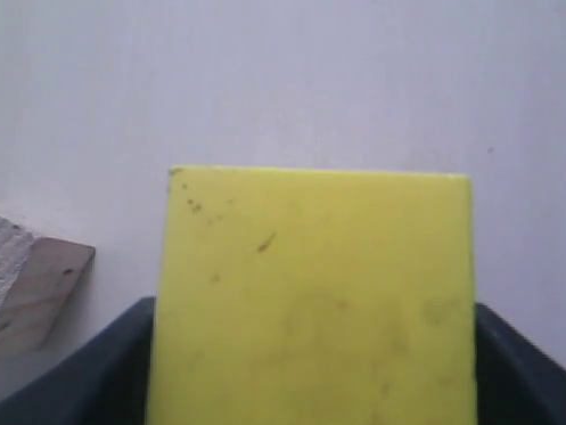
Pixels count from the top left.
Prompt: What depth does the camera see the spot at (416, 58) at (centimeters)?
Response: Somewhere near 25.7 cm.

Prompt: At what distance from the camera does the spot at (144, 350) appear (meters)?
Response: Roughly 0.095 m.

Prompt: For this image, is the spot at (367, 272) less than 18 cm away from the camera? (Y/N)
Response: Y

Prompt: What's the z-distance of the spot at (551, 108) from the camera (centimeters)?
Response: 24.9 cm from the camera.

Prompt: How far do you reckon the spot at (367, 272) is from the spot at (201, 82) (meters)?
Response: About 0.187 m, straight-line.

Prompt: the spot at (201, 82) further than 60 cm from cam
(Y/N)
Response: N

